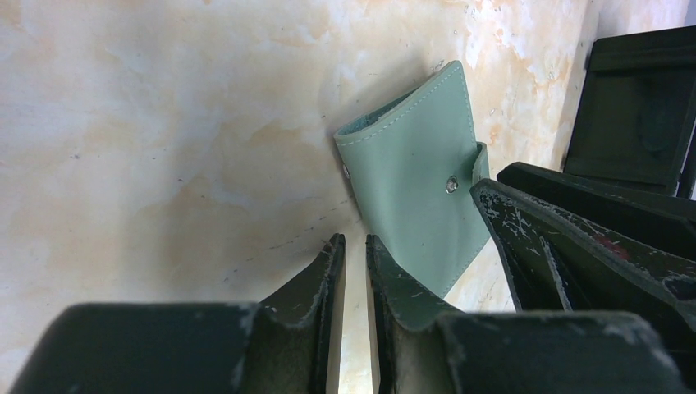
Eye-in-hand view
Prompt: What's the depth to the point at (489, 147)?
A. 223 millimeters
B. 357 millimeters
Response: A. 223 millimeters

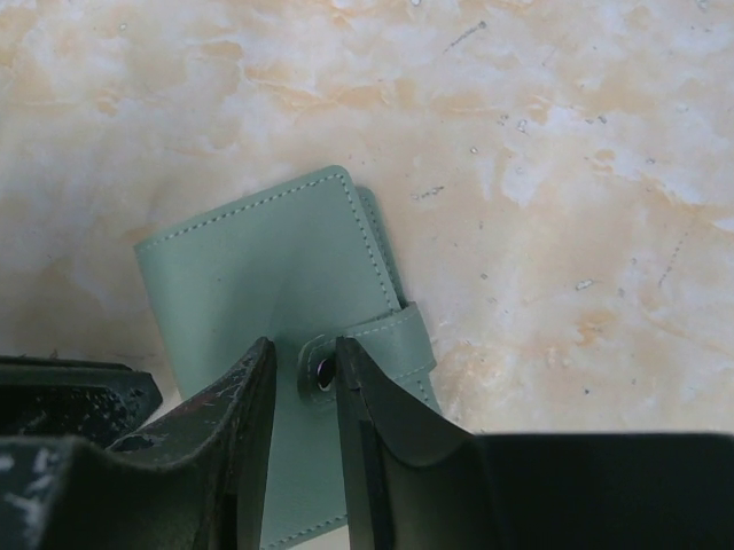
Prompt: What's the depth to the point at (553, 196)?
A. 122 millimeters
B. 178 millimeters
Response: B. 178 millimeters

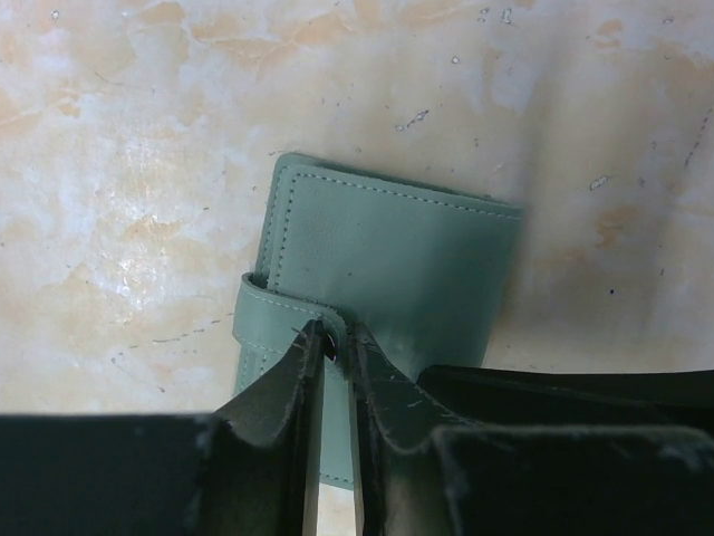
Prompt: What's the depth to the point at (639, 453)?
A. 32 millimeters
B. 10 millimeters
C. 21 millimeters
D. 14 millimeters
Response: A. 32 millimeters

